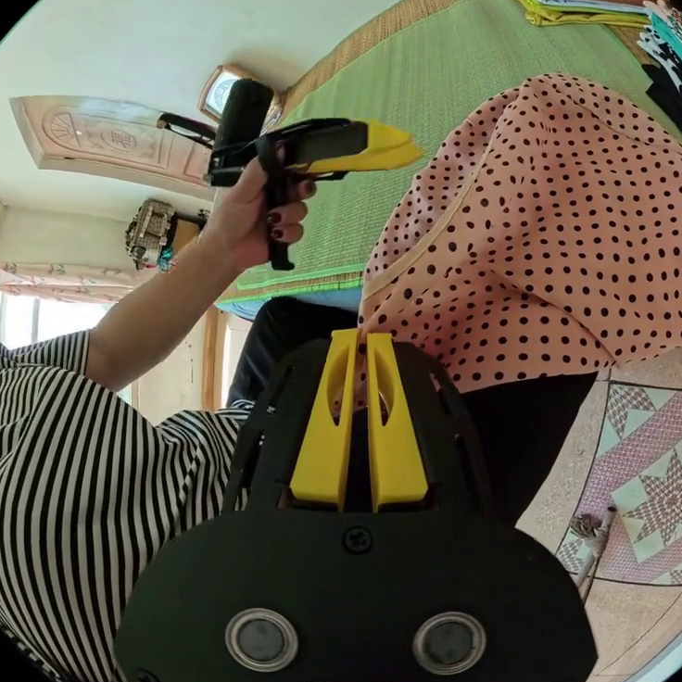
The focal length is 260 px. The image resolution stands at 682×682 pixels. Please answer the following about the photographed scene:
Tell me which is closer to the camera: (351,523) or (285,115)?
(351,523)

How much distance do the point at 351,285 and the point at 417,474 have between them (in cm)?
31.8

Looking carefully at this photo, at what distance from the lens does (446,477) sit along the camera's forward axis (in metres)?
0.06

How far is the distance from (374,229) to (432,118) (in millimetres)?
193

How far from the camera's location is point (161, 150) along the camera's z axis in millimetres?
1193

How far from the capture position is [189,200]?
1751mm

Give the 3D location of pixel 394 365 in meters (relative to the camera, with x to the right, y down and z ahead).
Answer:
(0.020, 0.009, 0.096)

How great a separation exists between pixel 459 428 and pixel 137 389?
3.07m

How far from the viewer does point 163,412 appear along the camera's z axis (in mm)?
2420

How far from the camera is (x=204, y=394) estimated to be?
8.526ft

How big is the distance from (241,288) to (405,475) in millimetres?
788

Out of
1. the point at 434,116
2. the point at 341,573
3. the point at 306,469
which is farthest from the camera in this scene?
the point at 434,116

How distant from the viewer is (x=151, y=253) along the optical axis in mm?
1790

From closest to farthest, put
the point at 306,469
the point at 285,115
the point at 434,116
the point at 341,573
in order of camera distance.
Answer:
the point at 341,573, the point at 306,469, the point at 434,116, the point at 285,115

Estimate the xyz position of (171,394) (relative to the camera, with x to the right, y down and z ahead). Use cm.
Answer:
(-186.6, 58.0, 248.8)

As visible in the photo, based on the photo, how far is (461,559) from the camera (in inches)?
1.51

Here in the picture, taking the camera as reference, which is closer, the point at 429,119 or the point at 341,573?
the point at 341,573

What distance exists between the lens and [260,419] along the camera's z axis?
7.7 centimetres

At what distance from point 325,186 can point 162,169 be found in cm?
185.3

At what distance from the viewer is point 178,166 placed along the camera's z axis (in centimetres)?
139.6

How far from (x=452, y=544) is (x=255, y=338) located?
19.84 inches

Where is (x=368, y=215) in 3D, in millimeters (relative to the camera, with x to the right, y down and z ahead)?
(38, -185, 354)

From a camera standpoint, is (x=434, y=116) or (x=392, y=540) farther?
(x=434, y=116)
